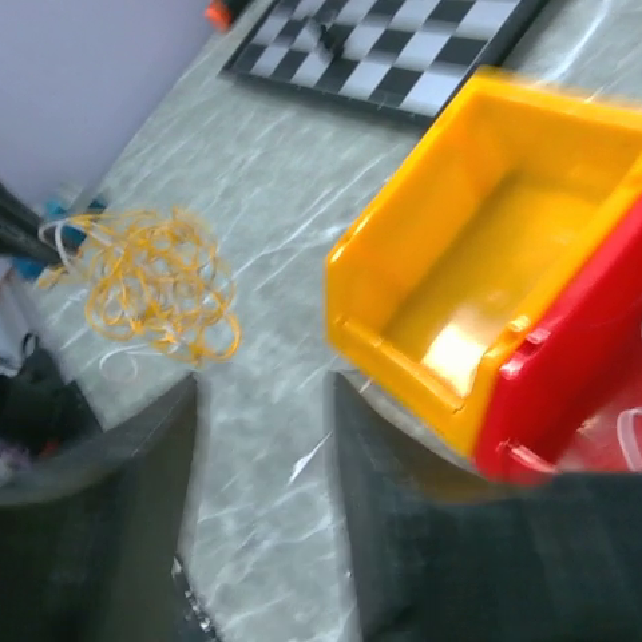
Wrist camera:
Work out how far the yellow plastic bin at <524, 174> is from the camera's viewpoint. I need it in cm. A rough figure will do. 34 cm or so.
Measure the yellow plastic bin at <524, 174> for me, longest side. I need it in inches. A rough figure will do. around 7 in
